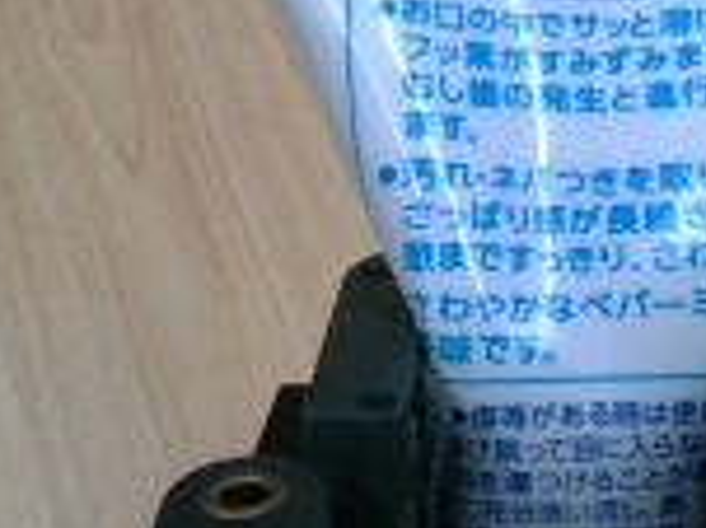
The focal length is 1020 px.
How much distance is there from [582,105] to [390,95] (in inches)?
0.59

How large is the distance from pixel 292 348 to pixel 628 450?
0.168 metres

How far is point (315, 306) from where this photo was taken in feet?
0.824

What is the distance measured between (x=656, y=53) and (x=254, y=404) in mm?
177

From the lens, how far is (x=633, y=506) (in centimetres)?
8.3

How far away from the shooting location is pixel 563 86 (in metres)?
0.077

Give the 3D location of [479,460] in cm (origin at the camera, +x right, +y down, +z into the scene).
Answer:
(1.1, 1.6, 8.4)

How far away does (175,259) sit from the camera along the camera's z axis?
0.858 ft

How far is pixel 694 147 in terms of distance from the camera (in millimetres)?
77

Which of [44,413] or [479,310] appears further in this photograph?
[44,413]

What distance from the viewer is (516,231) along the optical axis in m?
0.080

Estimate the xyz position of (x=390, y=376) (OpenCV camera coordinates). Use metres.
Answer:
(0.003, 0.009, 0.078)

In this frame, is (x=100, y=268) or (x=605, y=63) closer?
(x=605, y=63)

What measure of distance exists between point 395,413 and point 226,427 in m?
0.170

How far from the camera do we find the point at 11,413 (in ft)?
0.805

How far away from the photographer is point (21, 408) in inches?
9.67

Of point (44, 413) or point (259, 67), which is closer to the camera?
point (44, 413)
